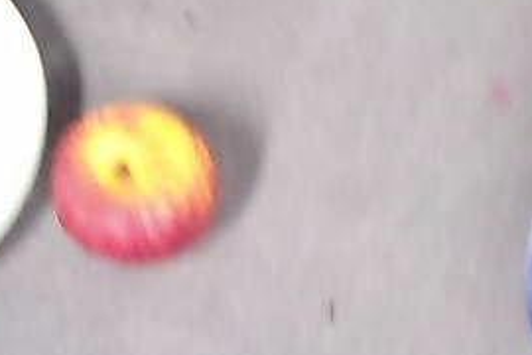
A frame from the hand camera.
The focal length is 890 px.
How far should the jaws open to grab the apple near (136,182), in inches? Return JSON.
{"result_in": 2.9}
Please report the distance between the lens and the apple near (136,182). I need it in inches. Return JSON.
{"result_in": 14.8}
